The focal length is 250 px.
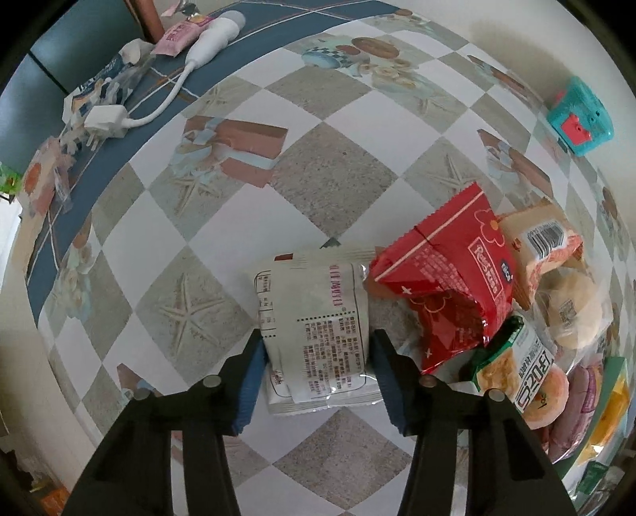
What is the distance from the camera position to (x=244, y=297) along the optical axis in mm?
131

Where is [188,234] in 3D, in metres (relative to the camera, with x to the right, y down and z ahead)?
(-0.081, -0.024, 0.137)

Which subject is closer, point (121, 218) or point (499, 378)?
point (499, 378)

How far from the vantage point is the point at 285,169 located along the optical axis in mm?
143

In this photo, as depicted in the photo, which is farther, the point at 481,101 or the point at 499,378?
the point at 481,101

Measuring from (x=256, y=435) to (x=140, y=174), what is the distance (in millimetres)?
206

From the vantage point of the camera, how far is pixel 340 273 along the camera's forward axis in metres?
0.108

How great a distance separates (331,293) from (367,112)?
0.138 metres

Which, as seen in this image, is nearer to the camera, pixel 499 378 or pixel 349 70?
pixel 499 378

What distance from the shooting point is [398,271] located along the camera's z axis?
0.086 m

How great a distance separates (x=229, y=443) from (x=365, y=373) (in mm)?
97

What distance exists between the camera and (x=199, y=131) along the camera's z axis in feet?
0.494

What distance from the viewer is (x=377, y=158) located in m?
0.143

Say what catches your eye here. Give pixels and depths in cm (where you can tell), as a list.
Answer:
- white snack packet [318, 317]: 10.5 cm
- white charger [107, 118]

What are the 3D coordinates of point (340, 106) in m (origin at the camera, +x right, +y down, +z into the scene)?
(0.018, -0.124, 0.151)

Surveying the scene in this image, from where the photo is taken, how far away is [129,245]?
0.450 ft

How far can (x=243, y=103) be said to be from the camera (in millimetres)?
154

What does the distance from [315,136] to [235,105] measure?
0.252 feet
